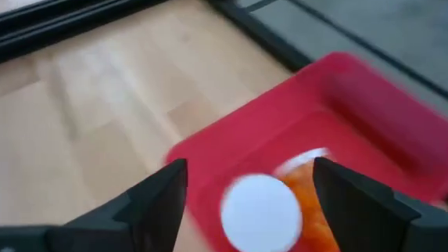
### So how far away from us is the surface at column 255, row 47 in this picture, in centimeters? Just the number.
32.5

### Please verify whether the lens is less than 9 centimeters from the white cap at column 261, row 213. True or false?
false

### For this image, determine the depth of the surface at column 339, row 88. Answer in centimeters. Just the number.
23.9

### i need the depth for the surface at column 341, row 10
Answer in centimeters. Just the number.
174.6

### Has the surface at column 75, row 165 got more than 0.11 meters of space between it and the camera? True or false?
true

